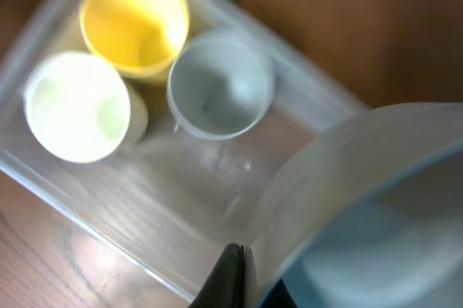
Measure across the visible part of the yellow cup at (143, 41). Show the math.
True span: about 6.7 cm
Endpoints: (85, 41), (184, 41)
Apparent span = 184 - 85 = 99 px
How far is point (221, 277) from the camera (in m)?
0.069
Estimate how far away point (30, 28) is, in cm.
28.7
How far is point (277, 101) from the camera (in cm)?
29.6
